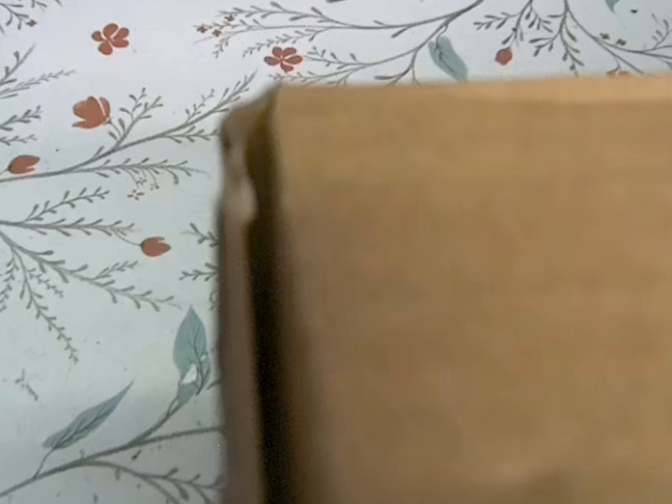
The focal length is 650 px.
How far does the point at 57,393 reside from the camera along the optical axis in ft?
0.62

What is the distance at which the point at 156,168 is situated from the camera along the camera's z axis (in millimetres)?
234

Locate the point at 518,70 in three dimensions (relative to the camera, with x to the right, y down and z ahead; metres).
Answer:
(0.074, -0.071, 0.275)

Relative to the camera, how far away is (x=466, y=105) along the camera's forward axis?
51 millimetres

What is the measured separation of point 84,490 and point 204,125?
5.08 inches

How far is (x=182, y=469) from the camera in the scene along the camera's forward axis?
18.3 centimetres

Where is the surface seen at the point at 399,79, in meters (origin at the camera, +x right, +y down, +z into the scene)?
(0.024, -0.066, 0.267)

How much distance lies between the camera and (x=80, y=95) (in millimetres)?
248

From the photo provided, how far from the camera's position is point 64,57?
0.840 feet

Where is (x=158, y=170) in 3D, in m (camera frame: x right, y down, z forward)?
(-0.066, -0.028, 0.233)

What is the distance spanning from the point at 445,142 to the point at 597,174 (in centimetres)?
1.1

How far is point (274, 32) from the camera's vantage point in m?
0.28

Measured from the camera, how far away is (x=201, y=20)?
0.901ft

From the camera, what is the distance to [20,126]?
23.7 centimetres

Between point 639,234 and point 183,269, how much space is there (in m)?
0.18

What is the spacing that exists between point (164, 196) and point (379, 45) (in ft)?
0.37
